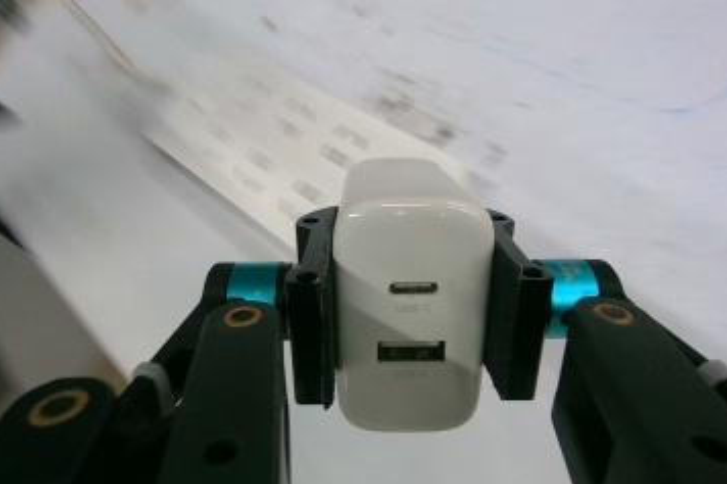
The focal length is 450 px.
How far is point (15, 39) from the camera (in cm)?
45.1
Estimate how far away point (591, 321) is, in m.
0.072
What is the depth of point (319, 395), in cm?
8.7
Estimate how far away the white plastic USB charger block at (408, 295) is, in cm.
9.3
